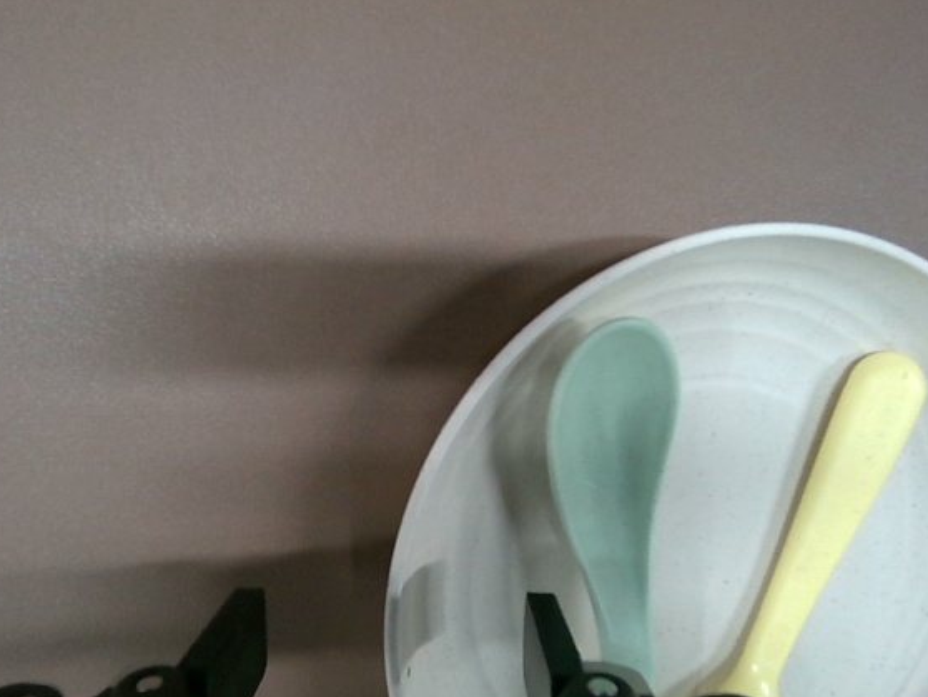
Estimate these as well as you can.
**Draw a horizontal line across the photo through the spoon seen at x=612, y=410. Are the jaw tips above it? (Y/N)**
N

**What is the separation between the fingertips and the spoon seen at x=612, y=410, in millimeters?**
82

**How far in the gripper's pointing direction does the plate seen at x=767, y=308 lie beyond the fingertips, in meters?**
0.027

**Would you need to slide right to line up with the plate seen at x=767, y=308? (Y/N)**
Y

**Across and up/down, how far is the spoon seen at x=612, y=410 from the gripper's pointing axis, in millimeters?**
right: 56 and up: 59

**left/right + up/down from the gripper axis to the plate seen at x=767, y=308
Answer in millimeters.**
right: 106 and up: 86

